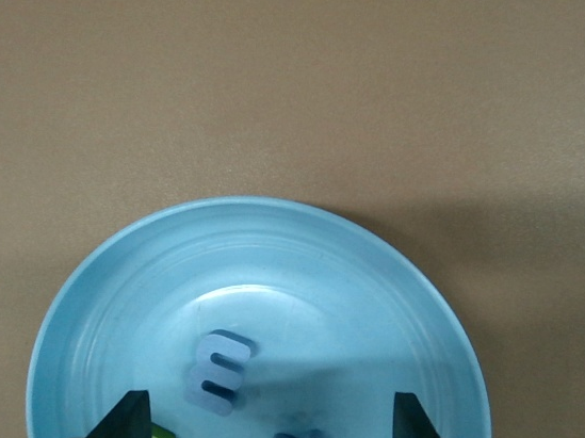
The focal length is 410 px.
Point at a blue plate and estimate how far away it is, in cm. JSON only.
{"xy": [347, 324], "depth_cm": 18.5}
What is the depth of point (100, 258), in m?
0.173
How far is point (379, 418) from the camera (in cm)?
18.8
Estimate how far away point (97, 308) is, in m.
0.188
